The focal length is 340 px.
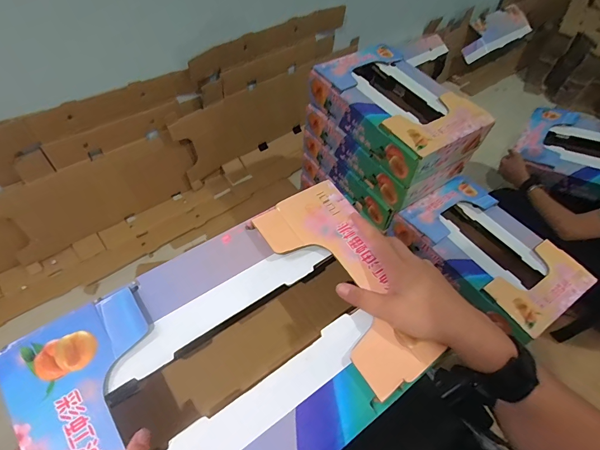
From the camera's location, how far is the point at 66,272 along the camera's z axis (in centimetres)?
108.7

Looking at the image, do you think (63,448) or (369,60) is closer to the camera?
(63,448)

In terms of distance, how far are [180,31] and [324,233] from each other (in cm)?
143.1

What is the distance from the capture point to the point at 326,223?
0.427 meters

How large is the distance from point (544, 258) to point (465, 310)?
62.9cm

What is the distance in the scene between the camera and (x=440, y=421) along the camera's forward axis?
41.3 centimetres

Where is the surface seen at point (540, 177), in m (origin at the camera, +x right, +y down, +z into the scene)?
(0.813, -0.160, 1.165)

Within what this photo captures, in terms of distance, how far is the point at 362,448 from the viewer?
42.8cm

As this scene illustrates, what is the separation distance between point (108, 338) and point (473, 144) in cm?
88.0

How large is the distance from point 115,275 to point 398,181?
884 millimetres

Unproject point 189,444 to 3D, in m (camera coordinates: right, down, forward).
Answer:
(-0.099, 0.197, 0.304)

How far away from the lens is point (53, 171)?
97.5cm

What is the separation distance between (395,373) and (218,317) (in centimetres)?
19.6

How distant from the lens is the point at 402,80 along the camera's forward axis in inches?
36.07

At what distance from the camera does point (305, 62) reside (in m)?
1.283

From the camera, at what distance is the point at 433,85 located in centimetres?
92.3

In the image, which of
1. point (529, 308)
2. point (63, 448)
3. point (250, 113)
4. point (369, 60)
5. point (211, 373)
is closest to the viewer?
point (63, 448)

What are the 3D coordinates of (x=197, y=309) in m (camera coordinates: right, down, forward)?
(-0.111, 0.090, 0.366)

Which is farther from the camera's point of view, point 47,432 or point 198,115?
point 198,115

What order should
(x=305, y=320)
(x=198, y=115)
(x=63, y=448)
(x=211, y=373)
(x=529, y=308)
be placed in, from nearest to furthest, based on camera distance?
(x=63, y=448)
(x=211, y=373)
(x=305, y=320)
(x=529, y=308)
(x=198, y=115)

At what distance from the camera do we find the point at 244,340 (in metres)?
0.434

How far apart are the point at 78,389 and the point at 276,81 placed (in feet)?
3.936

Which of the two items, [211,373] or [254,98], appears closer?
[211,373]
